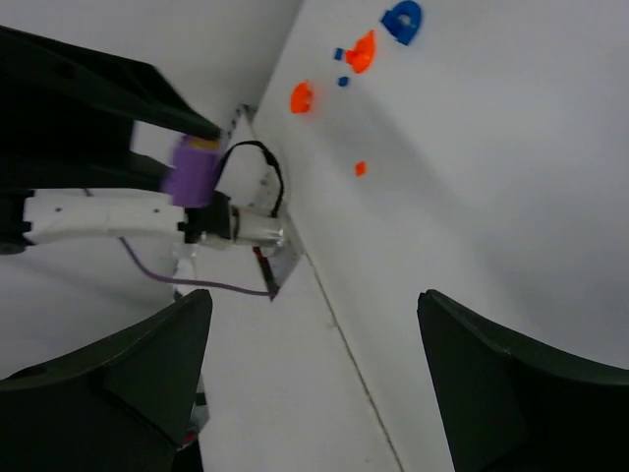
Estimate depth: the purple container near (189, 170). Looks like 19.8cm.
Is distance camera to point (345, 390) smaller than 100cm? Yes or no? yes
is the round blue cup near (402, 18) closer than 90cm to the camera
Yes or no? yes
How far from the camera would you say point (43, 332) is? Roughly 116.1cm from the viewpoint.
Which of these is closer to the viewer: point (57, 77) or point (142, 219)? Point (57, 77).
From this vantage point, how far off is point (529, 353)? About 8.3cm.
How far back from the lens is point (4, 296)? 100.7cm.
